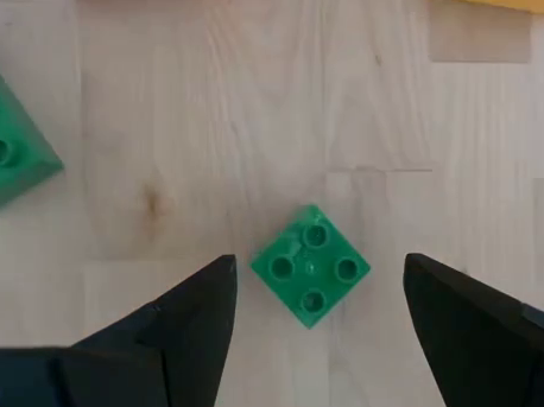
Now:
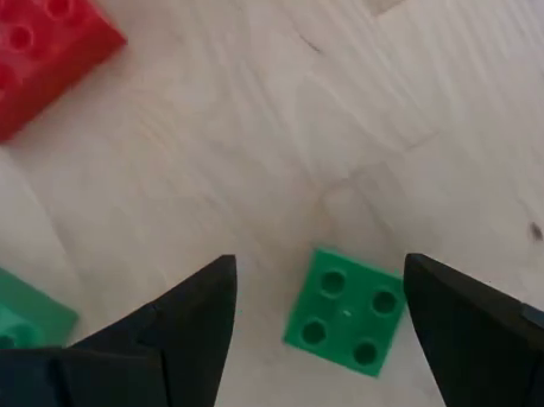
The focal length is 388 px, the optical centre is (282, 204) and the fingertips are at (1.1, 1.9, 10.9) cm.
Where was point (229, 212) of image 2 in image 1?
[246, 143]
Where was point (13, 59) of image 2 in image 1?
out of view
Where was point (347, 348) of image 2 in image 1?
[301, 292]
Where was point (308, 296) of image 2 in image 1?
[288, 236]
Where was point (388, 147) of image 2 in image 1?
[393, 162]
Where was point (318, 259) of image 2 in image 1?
[311, 214]
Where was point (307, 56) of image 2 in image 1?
[368, 61]
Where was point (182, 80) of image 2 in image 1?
[263, 20]
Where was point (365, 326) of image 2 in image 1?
[324, 283]
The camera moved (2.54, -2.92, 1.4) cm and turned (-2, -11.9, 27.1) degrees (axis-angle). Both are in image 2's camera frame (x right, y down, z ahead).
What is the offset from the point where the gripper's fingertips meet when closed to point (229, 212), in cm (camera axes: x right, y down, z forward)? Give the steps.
In image 1: (246, 143)
Lens distortion: small
Without the rotation = (246, 143) rotated by (2, 11.9, -27.1) degrees = (297, 134)
Parallax in y = 134 - 212 = -78 px
Pixels from centre = 134 - 204 = -70 px
Depth = (focal length × move down - pixels from centre × move ahead) / parallax = (388 × (-2.92) - (-70) × 1.4) / (-78) = (-1132.96 - (-98)) / (-78) = -1034.96 / (-78) = 13.3 cm
Right of the camera = (x - centre x) × depth / focal length = (229 - 282) × 13.3 / 388 = -1.8 cm
Down from the camera = (y - centre y) × depth / focal length = (212 - 204) × 13.3 / 388 = 0.3 cm
From the fingertips = (right, down, depth) - fingertips = (-1.8, 0.3, 13.3) - (1.1, 1.9, 10.9) = (-2.9, -1.6, 2.4) cm
If I closed now, would that point be between the fingertips? no
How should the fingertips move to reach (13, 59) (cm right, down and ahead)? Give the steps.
In image 1: out of view, so can't triangulate
Estimated depth ≈ 12.4 cm
Right of the camera = (x - centre x) × depth / focal length = (13 - 282) × 12.4 / 388 = -8.6 cm
Down from the camera = (y - centre y) × depth / focal length = (59 - 204) × 12.4 / 388 = -4.6 cm
From the fingertips = (right, down, depth) - fingertips = (-8.6, -4.6, 12.4) - (1.1, 1.9, 10.9) = (-9.7, -6.5, 1.5) cm
If I closed now, would that point be between the fingertips? no
